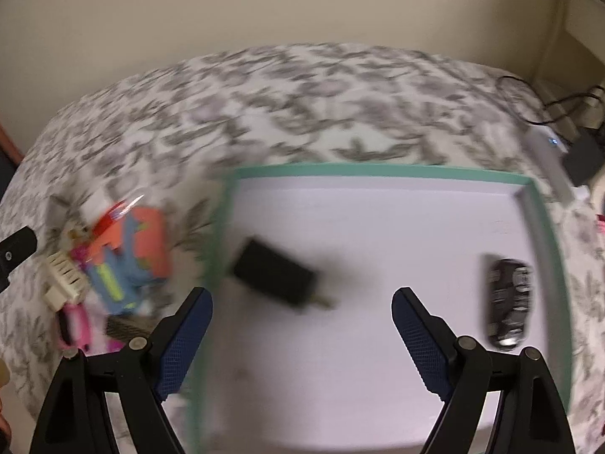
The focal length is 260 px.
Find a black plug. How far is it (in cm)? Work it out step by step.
Pixel: (274, 273)
Edge pixels: (273, 299), (295, 259)
Size in pixels = sqrt((295 - 273)**2 + (299 - 259)**2) = 46 px
True size ~ 2.7 cm
Depth = focal length * true size / size in pixels = 260 * 2.7 / 46 = 15.3 cm
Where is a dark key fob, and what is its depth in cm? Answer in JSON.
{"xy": [510, 302], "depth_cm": 12.9}
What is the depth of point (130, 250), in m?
0.178
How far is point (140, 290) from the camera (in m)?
0.193
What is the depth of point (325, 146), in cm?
24.4
